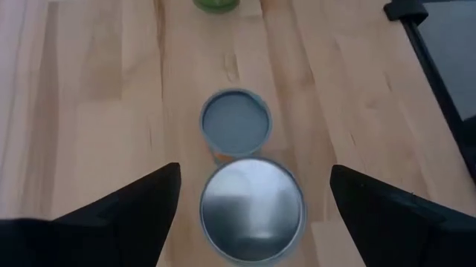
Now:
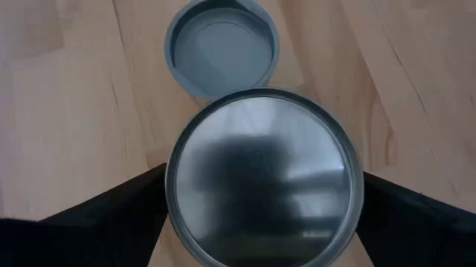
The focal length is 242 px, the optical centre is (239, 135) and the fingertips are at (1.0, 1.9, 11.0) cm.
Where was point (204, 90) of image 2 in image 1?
[220, 147]
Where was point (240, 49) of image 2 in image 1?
[247, 123]
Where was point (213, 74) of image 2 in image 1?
[227, 137]
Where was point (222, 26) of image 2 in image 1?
[237, 107]
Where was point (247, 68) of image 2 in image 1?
[249, 136]
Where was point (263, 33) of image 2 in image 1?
[262, 115]
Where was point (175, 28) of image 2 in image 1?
[208, 104]
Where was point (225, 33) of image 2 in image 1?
[238, 111]
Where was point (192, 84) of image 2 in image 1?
[212, 142]
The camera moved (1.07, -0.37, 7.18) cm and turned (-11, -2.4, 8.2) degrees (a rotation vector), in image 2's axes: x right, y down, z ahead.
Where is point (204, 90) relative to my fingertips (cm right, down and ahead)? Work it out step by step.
Match in image 1: (220, 147)
Lens distortion: small
Without the rotation = (220, 147) rotated by (11, 2.4, -8.2) degrees = (229, 102)
Parallax in x = 229 - 204 = 25 px
Pixels from centre = 229 - 239 = -10 px
Depth = (focal length * move right - pixels from centre * move ahead) / parallax = (242 * 1.07 - (-10) * 7.18) / 25 = (258.94 - (-71.8)) / 25 = 330.74 / 25 = 13.2 cm
Right of the camera = (x - centre x) * depth / focal length = (204 - 239) * 13.2 / 242 = -1.9 cm
Down from the camera = (y - centre y) * depth / focal length = (90 - 135) * 13.2 / 242 = -2.5 cm
From the fingertips = (right, down, depth) - fingertips = (-1.9, -2.5, 13.2) - (1.0, 1.9, 11.0) = (-2.9, -4.4, 2.2) cm
Between the fingers? no
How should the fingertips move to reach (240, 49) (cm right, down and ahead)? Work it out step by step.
Match in image 1: (247, 123)
Lens distortion: small
Without the rotation = (247, 123) rotated by (11, 2.4, -8.2) degrees = (252, 74)
Parallax in y = 74 - 49 = 25 px
Pixels from centre = 74 - 135 = -61 px
Depth = (focal length * move down - pixels from centre * move ahead) / parallax = (242 * (-0.37) - (-61) * 7.18) / 25 = (-89.54 - (-437.98)) / 25 = 348.44 / 25 = 13.9 cm
Right of the camera = (x - centre x) * depth / focal length = (240 - 239) * 13.9 / 242 = 0.1 cm
Down from the camera = (y - centre y) * depth / focal length = (49 - 135) * 13.9 / 242 = -4.9 cm
From the fingertips = (right, down, depth) - fingertips = (0.1, -4.9, 13.9) - (1.0, 1.9, 11.0) = (-0.9, -6.8, 2.9) cm
Between the fingers? no
